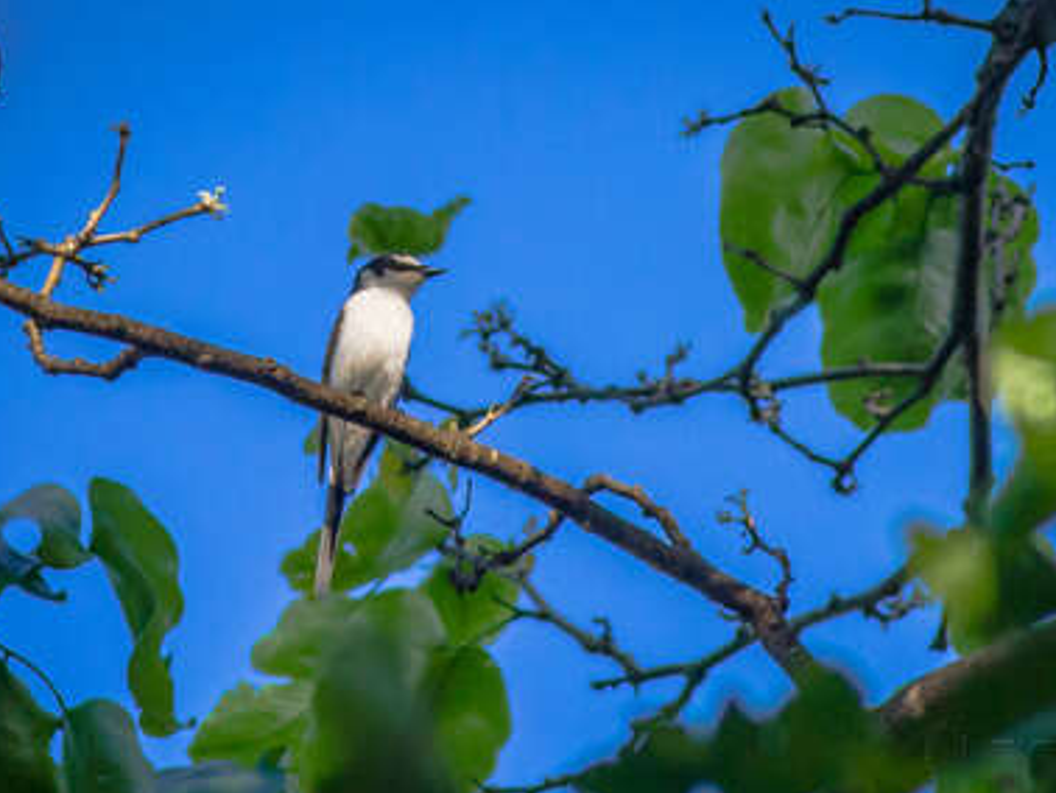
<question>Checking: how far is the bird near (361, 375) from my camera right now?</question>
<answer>Roughly 90.1cm.</answer>
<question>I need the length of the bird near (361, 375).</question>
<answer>Roughly 17.5cm.</answer>
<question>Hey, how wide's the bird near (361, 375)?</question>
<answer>Roughly 3.9cm.</answer>
